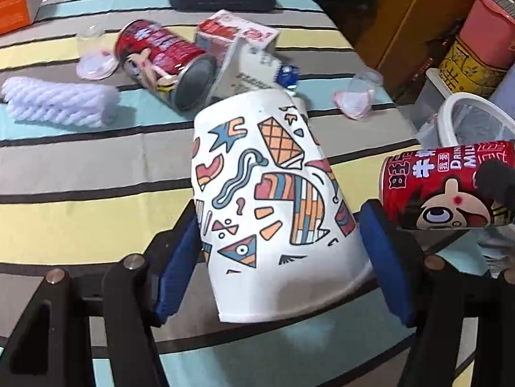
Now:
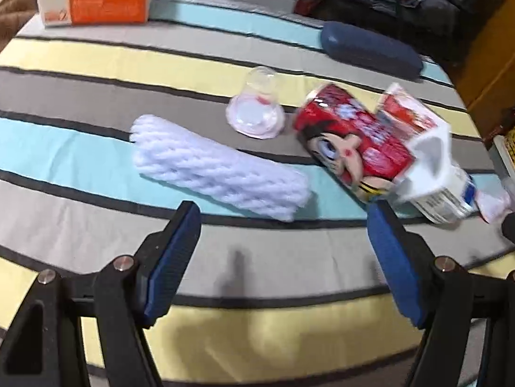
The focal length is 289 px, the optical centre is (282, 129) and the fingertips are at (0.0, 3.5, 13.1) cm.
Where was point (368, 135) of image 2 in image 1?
[157, 45]
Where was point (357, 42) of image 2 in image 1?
out of view
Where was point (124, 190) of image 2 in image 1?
[4, 133]
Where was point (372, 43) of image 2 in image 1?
out of view
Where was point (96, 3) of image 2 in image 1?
out of view
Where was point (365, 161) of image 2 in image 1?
[155, 65]
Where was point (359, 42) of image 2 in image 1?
out of view
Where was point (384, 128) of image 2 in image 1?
[174, 38]
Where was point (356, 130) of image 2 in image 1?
[148, 45]
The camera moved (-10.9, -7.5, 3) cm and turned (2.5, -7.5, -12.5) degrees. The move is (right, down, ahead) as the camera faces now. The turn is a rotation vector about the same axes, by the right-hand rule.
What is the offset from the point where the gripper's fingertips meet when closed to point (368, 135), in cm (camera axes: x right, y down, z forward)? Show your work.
In image 1: (157, 45)
Lens distortion: too large to triangulate
Depth ≈ 18.2 cm
Right of the camera ≈ 5.6 cm
Down from the camera ≈ 0.4 cm
From the fingertips = (right, down, depth) - fingertips = (5.6, 0.4, 18.2) - (0.0, 3.5, 13.1) = (5.6, -3.1, 5.1) cm
Is that point where the fingertips would close? no
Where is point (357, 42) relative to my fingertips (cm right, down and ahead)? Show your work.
In image 1: out of view, so can't triangulate
Depth ≈ 31.3 cm
Right of the camera ≈ 8.7 cm
Down from the camera ≈ -10.0 cm
From the fingertips = (right, down, depth) - fingertips = (8.7, -10.0, 31.3) - (0.0, 3.5, 13.1) = (8.7, -13.5, 18.2) cm
Is that point where the fingertips would close? no
